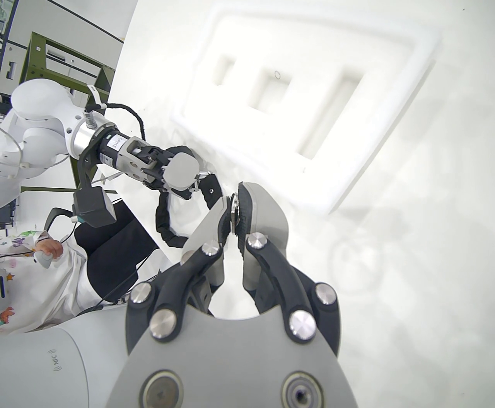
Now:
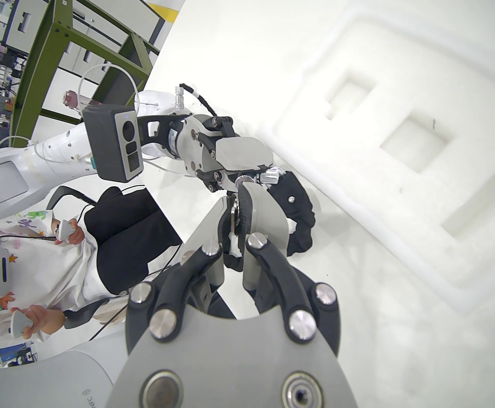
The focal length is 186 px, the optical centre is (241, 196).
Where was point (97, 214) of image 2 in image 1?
[85, 228]
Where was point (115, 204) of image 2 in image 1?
hidden
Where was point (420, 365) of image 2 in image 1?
hidden
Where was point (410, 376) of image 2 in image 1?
hidden
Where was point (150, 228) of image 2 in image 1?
[130, 235]
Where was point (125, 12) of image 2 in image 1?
[101, 50]
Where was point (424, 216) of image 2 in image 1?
[283, 148]
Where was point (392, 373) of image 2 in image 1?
hidden
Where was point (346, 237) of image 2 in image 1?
hidden
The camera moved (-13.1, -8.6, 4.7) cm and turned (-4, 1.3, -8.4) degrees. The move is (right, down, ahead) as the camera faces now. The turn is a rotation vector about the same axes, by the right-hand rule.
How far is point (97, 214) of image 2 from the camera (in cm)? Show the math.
Same point in image 1: (85, 228)
Lens distortion: small
With the camera's turn undone = (85, 228) rotated by (4, -1.3, 8.4) degrees = (76, 192)
Parallax in y = 192 − 214 = -22 px
Pixels from centre = 192 − 196 = -4 px
Depth = (focal length × move down − pixels from centre × move ahead) ÷ parallax = (186 × (-8.6) − (-4) × 4.7) ÷ (-22) = (-1599.6 − (-18.8)) ÷ (-22) = -1580.8 ÷ (-22) = 71.9 cm
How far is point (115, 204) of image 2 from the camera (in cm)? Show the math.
Same point in image 1: hidden, so can't triangulate
Depth by eye ≈ 71.7 cm
